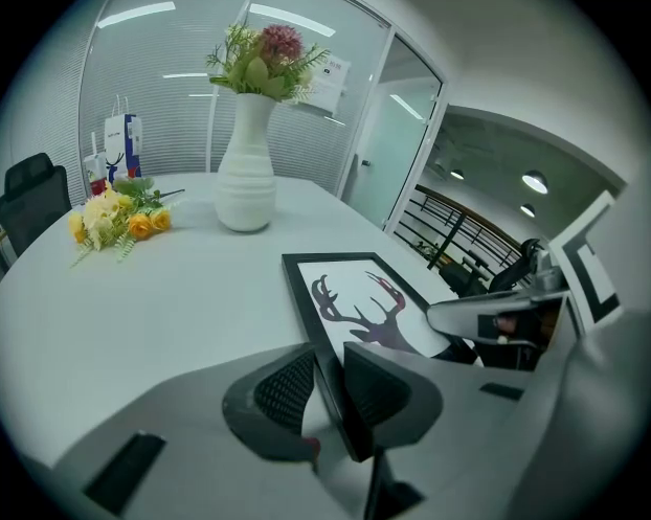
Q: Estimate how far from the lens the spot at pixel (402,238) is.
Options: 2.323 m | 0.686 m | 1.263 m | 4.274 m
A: 2.323 m
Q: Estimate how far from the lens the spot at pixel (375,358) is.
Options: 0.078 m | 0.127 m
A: 0.078 m
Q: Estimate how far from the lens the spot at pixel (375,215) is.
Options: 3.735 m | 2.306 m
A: 2.306 m
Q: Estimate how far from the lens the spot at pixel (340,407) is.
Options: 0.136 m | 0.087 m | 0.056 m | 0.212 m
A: 0.087 m
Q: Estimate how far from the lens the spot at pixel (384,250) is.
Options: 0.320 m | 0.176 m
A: 0.320 m
